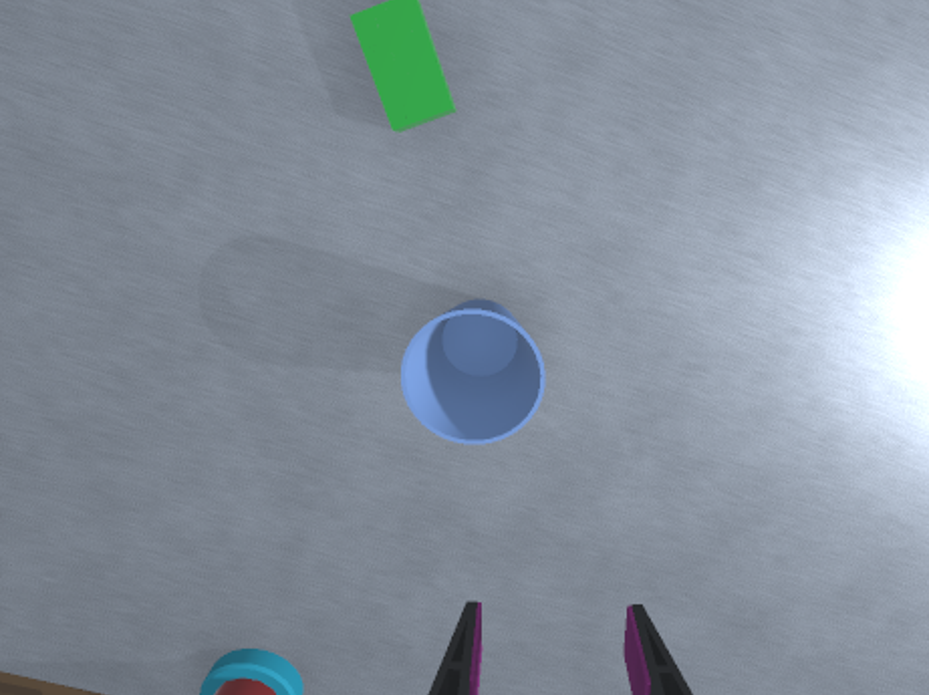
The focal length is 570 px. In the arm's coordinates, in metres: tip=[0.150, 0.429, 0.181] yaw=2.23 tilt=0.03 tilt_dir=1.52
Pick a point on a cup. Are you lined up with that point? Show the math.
Cup: at (472, 373)
Going straight down, the gripper lands at: (527, 347)
Error right in the image ≈ -0.041 m
Error up in the image ≈ -0.037 m
Image right, in the arm's axes = (cos(yaw), sin(yaw)) = (cos(2.23), sin(2.23)) = (-0.612, 0.790)
Image up, in the arm's axes = (-sin(yaw), cos(yaw)) = (-0.790, -0.612)
Move = error right * image right + error up * image up = -0.041 * (-0.612, 0.790) + (-0.037) * (-0.790, -0.612) = (0.054, -0.010) m
New position = tip + move = (0.150, 0.429) + (0.054, -0.010) = (0.204, 0.419) m
Length of the move = sqrt(0.054^2 + (-0.010)^2) = 0.055 m
Lined up (within 0.02 m)? 0.055 >= 0.02, so no
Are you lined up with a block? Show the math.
Block: at (404, 61)
Going straight down, the gripper lands at: (527, 347)
Error right in the image ≈ -0.080 m
Error up in the image ≈ 0.179 m
Image right, in the arm's axes = (cos(yaw), sin(yaw)) = (cos(2.23), sin(2.23)) = (-0.612, 0.790)
Image up, in the arm's axes = (-sin(yaw), cos(yaw)) = (-0.790, -0.612)
Move = error right * image right + error up * image up = -0.080 * (-0.612, 0.790) + 0.179 * (-0.790, -0.612) = (-0.092, -0.173) m
New position = tip + move = (0.150, 0.429) + (-0.092, -0.173) = (0.058, 0.256) m
Length of the move = sqrt((-0.092)^2 + (-0.173)^2) = 0.196 m
Lined up (within 0.02 m)? 0.196 >= 0.02, so no
